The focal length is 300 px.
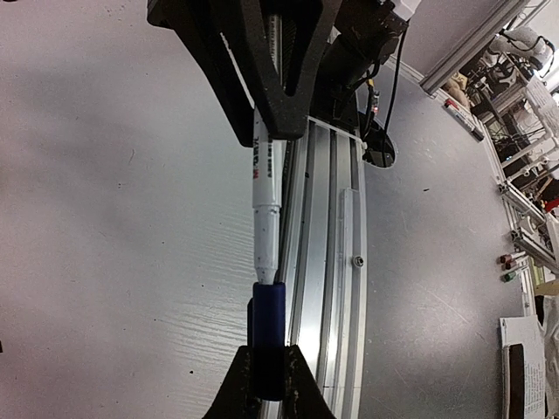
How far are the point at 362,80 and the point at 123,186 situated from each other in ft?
1.050

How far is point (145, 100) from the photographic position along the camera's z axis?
28.2 centimetres

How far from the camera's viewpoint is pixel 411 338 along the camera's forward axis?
268mm

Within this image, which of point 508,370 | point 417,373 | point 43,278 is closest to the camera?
point 43,278

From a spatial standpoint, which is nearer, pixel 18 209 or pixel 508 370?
pixel 18 209

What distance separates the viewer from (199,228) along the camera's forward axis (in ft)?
0.817

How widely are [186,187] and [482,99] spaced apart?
1.550 metres

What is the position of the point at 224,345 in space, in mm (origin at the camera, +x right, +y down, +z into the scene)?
(-37, 111, 214)

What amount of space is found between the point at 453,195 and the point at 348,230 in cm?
25.3

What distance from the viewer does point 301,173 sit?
0.308 m

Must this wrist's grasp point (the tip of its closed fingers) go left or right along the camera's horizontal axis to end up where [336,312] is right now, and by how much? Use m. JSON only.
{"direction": "right", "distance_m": 0.058}

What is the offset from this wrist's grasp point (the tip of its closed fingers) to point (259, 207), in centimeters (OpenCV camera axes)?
(-0.4, -5.1, 0.3)

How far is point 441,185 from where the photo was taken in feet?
1.361

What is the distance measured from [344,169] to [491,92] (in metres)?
3.426

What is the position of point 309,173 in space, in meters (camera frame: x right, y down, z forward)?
(0.040, -0.033, 0.318)

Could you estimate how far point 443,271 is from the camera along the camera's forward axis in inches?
13.06

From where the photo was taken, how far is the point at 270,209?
96mm

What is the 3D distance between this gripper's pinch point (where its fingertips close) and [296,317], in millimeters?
149

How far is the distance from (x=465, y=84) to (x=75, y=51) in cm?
152.1

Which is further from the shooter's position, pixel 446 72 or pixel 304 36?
pixel 446 72

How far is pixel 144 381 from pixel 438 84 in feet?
2.319

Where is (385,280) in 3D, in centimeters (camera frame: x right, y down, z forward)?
(11.7, 7.9, 28.6)

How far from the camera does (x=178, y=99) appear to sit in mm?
301

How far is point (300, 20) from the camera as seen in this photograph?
0.365 feet

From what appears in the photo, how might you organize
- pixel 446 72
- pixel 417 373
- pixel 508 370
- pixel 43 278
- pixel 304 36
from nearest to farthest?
pixel 304 36 < pixel 43 278 < pixel 417 373 < pixel 508 370 < pixel 446 72

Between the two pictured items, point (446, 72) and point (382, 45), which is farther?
point (446, 72)

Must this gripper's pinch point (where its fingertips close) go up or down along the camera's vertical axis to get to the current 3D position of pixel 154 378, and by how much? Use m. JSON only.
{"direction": "down", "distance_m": 0.076}
